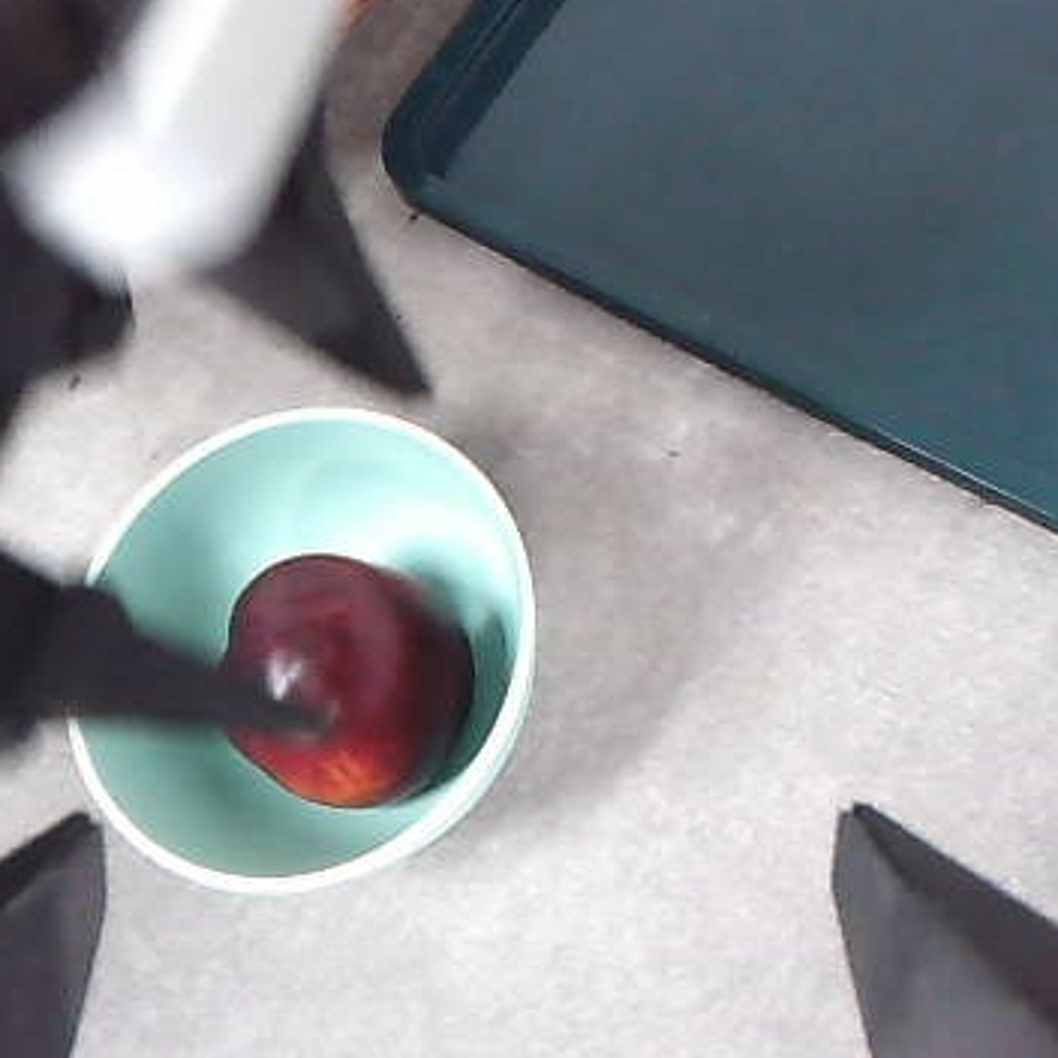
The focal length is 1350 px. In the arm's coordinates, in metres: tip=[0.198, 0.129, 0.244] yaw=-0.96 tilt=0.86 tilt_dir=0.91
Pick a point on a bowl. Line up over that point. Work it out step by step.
Bowl: at (190, 849)
Where the gripper would land: (764, 1045)
Gap right in the picture ~ -0.115 m
Gap up in the picture ~ 0.038 m
Picture right, in the arm's axes = (cos(yaw), sin(yaw)) = (cos(-0.96), sin(-0.96)) = (0.574, -0.819)
Picture up, in the arm's axes = (-sin(yaw), cos(yaw)) = (0.819, 0.574)
Move = gap right * picture right + gap up * picture up = -0.115 * (0.574, -0.819) + 0.038 * (0.819, 0.574) = (-0.035, 0.116) m
New position = tip + move = (0.198, 0.129) + (-0.035, 0.116) = (0.163, 0.245) m
Length of the move = sqrt((-0.035)**2 + 0.116**2) = 0.121 m
Lined up before moving (within 0.02 m)? 0.121 >= 0.02, so no
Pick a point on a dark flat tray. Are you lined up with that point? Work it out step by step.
Dark flat tray: at (927, 145)
Where the gripper would land: (764, 1045)
Gap right in the picture ~ 0.065 m
Gap up in the picture ~ 0.234 m
Picture right, in the arm's axes = (cos(yaw), sin(yaw)) = (cos(-0.96), sin(-0.96)) = (0.574, -0.819)
Picture up, in the arm's axes = (-sin(yaw), cos(yaw)) = (0.819, 0.574)
Move = gap right * picture right + gap up * picture up = 0.065 * (0.574, -0.819) + 0.234 * (0.819, 0.574) = (0.229, 0.081) m
New position = tip + move = (0.198, 0.129) + (0.229, 0.081) = (0.427, 0.210) m
Length of the move = sqrt(0.229**2 + 0.081**2) = 0.243 m
Lined up (within 0.02 m)? 0.243 >= 0.02, so no
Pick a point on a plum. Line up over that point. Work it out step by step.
Plum: at (359, 683)
Where the gripper would land: (764, 1045)
Gap right in the picture ~ -0.078 m
Gap up in the picture ~ 0.074 m
Picture right, in the arm's axes = (cos(yaw), sin(yaw)) = (cos(-0.96), sin(-0.96)) = (0.574, -0.819)
Picture up, in the arm's axes = (-sin(yaw), cos(yaw)) = (0.819, 0.574)
Move = gap right * picture right + gap up * picture up = -0.078 * (0.574, -0.819) + 0.074 * (0.819, 0.574) = (0.016, 0.106) m
New position = tip + move = (0.198, 0.129) + (0.016, 0.106) = (0.214, 0.235) m
Length of the move = sqrt(0.016**2 + 0.106**2) = 0.107 m
Lined up before moving (within 0.02 m)? 0.107 >= 0.02, so no
